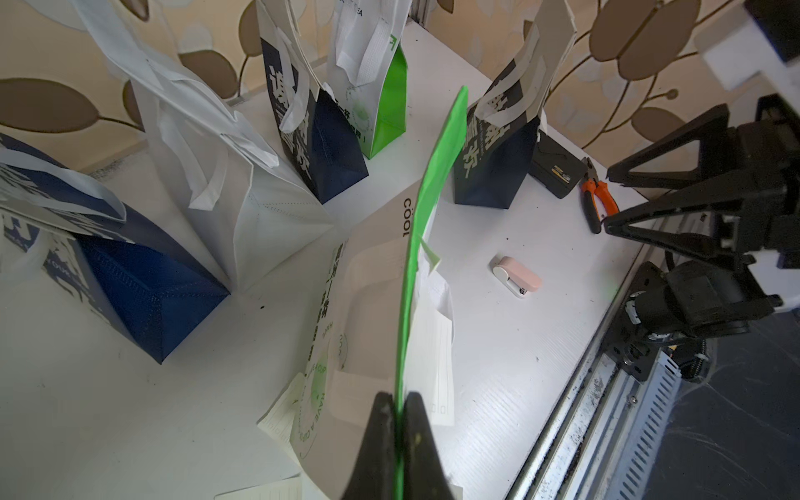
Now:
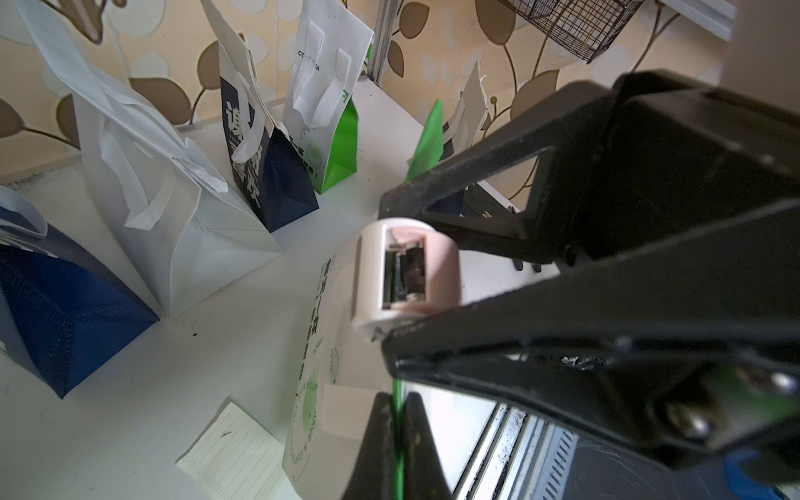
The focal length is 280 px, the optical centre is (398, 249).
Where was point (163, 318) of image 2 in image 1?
[233, 291]
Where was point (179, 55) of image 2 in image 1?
[220, 23]
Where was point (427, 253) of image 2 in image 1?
moved
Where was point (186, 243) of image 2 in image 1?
[245, 221]
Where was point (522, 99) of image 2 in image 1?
[607, 18]
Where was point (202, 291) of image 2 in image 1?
[264, 265]
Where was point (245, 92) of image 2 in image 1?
[286, 51]
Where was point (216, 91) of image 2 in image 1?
[259, 58]
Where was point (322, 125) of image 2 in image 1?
[368, 81]
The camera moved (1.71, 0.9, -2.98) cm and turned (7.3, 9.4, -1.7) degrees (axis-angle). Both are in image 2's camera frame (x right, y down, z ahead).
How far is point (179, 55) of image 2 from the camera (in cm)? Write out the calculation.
Match in image 1: (220, 23)
Lens distortion: small, but non-square pixels can throw off triangulation
Depth ≈ 46.7 cm
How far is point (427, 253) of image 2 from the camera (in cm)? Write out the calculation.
Match in image 1: it moved, so can't triangulate
Depth ≈ 8.5 cm
